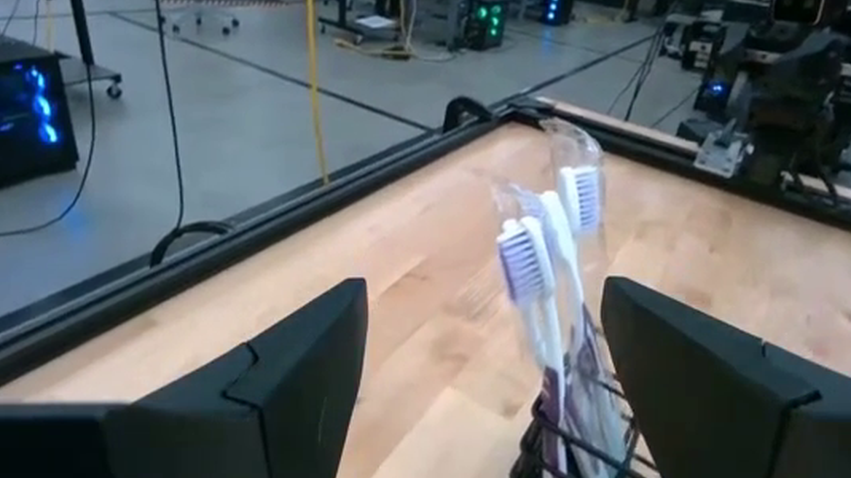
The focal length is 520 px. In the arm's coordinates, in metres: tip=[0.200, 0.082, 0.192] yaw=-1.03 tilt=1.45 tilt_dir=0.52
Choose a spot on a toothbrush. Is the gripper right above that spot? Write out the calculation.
Toothbrush: pixel (523, 257)
Where the gripper would land: below the image
Offset right in the image ≈ 0.025 m
Offset up in the image ≈ 0.062 m
Image right, in the arm's axes = (cos(yaw), sin(yaw)) = (cos(-1.03), sin(-1.03)) = (0.515, -0.857)
Image up, in the arm's axes = (-sin(yaw), cos(yaw)) = (0.857, 0.515)
Move = offset right * image right + offset up * image up = 0.025 * (0.515, -0.857) + 0.062 * (0.857, 0.515) = (0.066, 0.011) m
New position = tip + move = (0.200, 0.082) + (0.066, 0.011) = (0.266, 0.093) m
Distance to move = sqrt(0.066^2 + 0.011^2) = 0.067 m
Lined up (within 0.02 m)? 0.067 >= 0.02, so no
